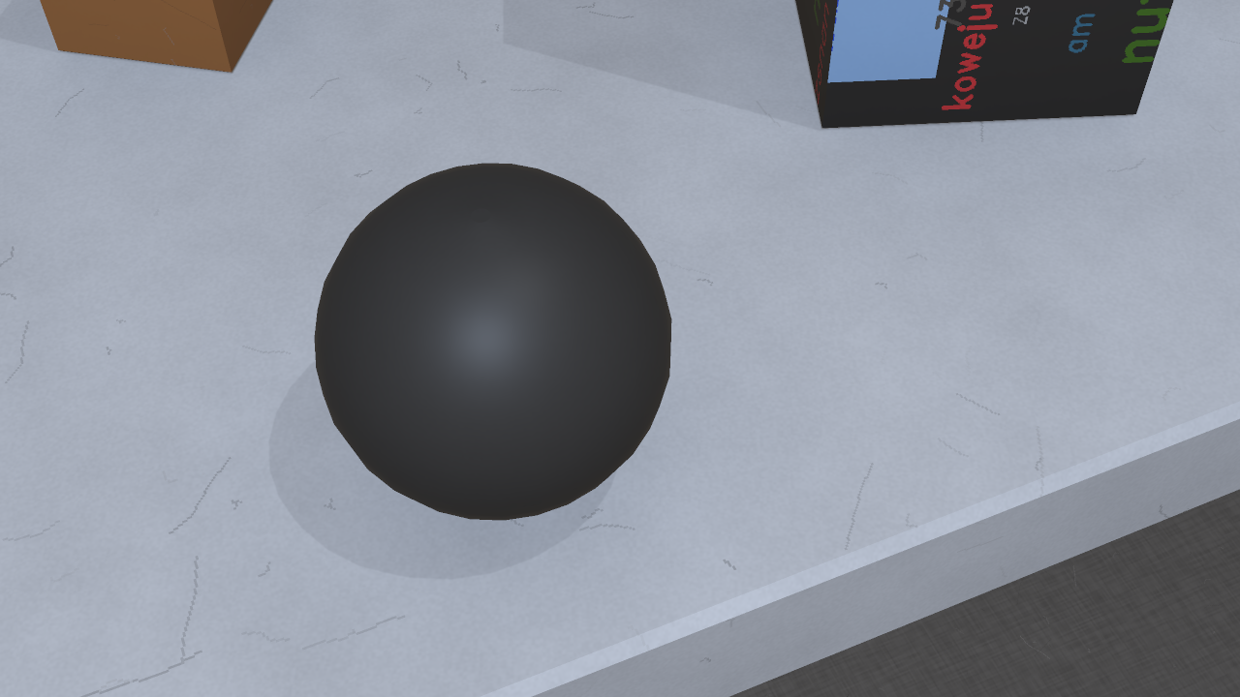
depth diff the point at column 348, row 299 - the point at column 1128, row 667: -40.9 inches
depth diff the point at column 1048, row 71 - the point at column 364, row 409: 3.1 inches
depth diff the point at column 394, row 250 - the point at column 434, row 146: -3.4 inches
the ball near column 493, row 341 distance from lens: 7.9 inches
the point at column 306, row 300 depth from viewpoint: 10.5 inches
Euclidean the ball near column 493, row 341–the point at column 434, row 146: 4.0 inches
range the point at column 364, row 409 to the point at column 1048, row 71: 6.0 inches
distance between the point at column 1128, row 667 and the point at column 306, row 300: 44.2 inches
